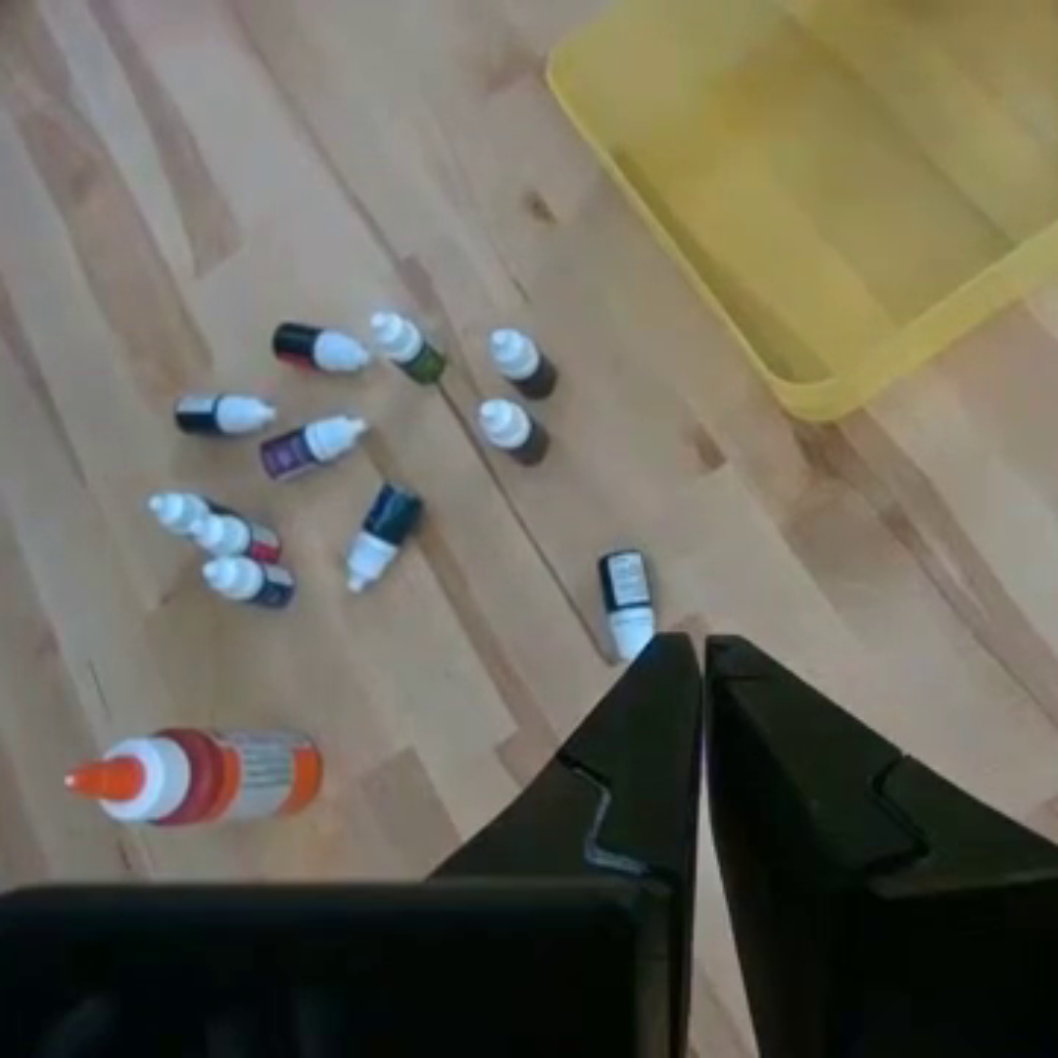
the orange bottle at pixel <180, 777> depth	0.327 meters.
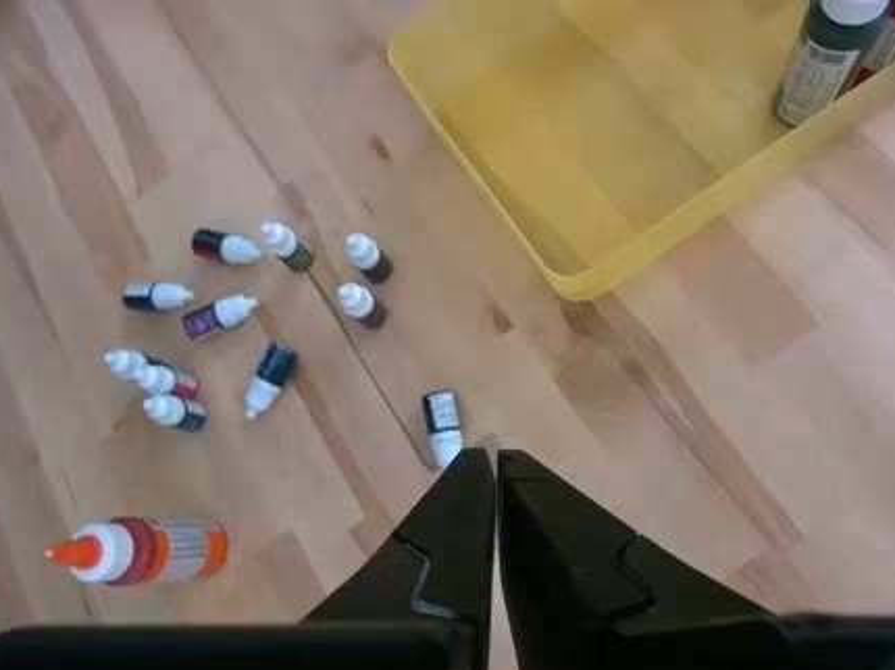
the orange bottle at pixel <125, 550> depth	0.326 meters.
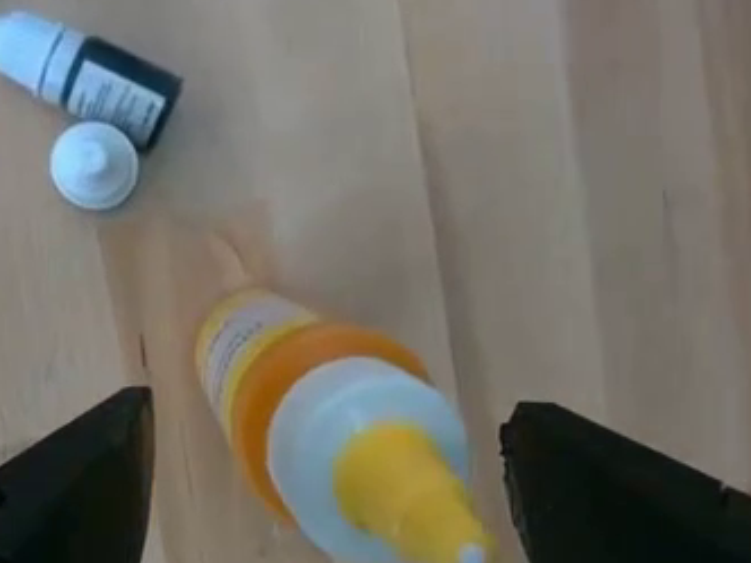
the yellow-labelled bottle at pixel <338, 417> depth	0.100 meters.
